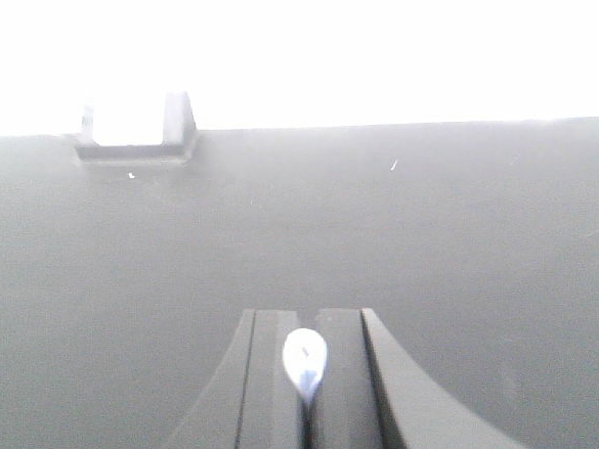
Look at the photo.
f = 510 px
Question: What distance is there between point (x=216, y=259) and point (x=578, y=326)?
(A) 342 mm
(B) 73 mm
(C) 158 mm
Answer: A

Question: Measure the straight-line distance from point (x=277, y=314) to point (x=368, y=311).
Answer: 21 mm.

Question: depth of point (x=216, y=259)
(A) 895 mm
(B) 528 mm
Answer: B

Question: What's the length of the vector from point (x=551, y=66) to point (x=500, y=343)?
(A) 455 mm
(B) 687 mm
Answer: A

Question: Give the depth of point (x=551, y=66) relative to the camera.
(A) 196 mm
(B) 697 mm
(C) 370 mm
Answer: B

